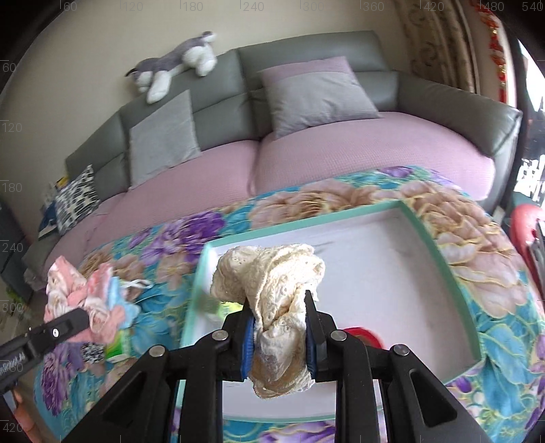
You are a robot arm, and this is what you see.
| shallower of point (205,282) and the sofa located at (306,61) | point (205,282) |
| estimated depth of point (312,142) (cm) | 55.5 |
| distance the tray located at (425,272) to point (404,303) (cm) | 5.0 |
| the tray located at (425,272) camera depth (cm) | 19.7 |
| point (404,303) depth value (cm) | 18.4 |
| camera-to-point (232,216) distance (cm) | 38.6 |
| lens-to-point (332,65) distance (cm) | 61.9 |
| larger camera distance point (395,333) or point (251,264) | point (395,333) |
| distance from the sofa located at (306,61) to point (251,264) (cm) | 97.3 |
